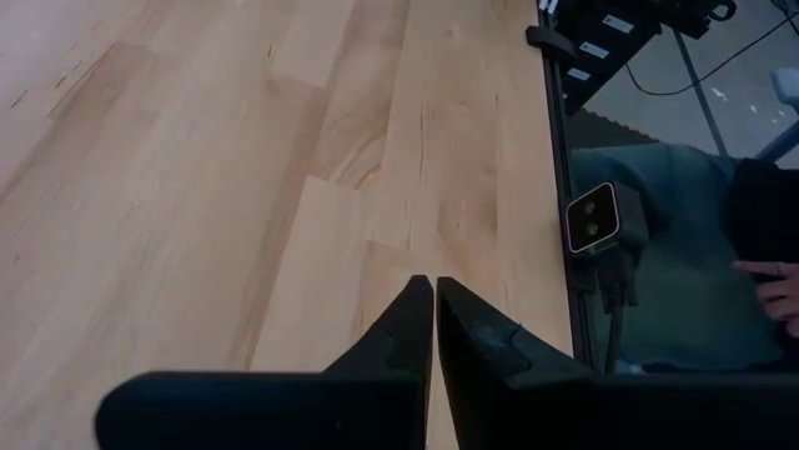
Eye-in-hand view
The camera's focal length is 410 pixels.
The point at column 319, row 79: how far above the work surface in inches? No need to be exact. 0
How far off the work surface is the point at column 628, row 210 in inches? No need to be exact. 2
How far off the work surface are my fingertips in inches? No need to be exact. 5
